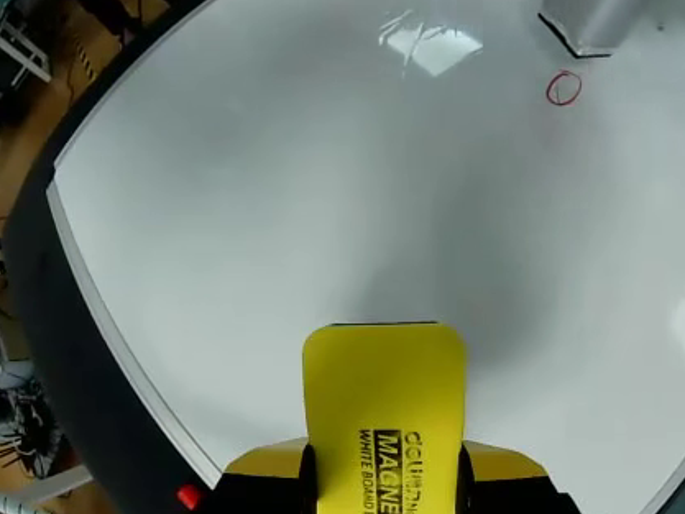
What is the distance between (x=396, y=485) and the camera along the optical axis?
0.082m

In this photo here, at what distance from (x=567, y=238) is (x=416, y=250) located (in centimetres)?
8.9

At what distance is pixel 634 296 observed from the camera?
0.152 metres

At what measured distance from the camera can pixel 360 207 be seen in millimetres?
191

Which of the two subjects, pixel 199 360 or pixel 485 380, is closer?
pixel 485 380

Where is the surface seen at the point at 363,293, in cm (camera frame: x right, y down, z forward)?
(1.1, 1.9, 18.2)

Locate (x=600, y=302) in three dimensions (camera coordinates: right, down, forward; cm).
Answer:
(14.6, 2.3, 15.7)

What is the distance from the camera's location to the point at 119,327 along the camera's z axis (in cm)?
20.9

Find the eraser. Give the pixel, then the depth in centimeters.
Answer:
[381,437], 8.7 centimeters

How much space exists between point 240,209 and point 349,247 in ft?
0.238

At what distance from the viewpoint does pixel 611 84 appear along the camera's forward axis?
0.178 m

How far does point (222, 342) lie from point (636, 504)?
0.299 meters

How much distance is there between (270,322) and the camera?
18.8 centimetres

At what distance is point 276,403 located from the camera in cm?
17.9

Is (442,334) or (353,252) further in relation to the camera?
(353,252)

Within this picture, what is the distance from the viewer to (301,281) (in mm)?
189

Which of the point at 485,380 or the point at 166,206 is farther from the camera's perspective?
the point at 166,206

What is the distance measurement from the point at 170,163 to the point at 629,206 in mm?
313
